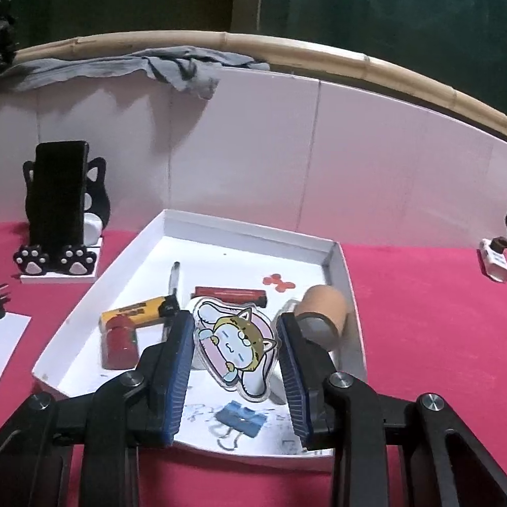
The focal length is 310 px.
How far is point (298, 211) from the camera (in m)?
0.462
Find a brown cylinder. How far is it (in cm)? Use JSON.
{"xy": [323, 317], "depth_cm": 26.8}
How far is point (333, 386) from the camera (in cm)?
7.5
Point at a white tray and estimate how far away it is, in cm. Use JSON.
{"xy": [351, 294], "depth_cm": 31.6}
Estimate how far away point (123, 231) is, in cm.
44.6
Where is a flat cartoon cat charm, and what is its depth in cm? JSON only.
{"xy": [234, 351], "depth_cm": 11.2}
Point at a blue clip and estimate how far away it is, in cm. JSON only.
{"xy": [241, 419], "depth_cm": 21.2}
